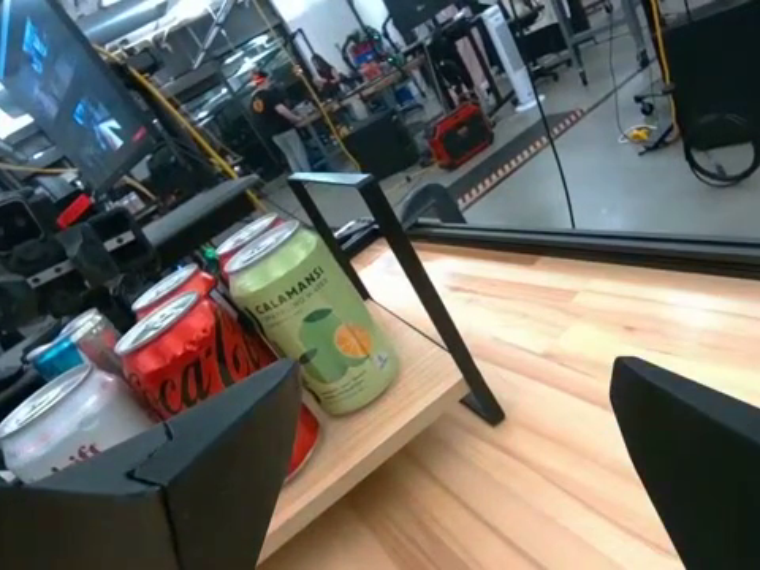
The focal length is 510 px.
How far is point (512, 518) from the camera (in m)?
0.27
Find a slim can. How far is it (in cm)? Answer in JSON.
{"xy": [81, 414], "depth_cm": 26.2}
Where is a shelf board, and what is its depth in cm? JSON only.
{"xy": [363, 436], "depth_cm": 31.4}
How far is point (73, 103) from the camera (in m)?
1.08
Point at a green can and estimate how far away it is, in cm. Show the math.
Pixel: (288, 284)
Opposite edges: (254, 241), (378, 396)
Size in pixels = √((378 - 254)² + (396 - 241)²) = 198 px
Real size ≈ 12.5 cm
Depth = focal length × real size / size in pixels = 510 × 12.5 / 198 = 32.2 cm
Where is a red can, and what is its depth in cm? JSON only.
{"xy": [190, 274], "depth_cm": 36.0}
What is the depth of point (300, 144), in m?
5.10
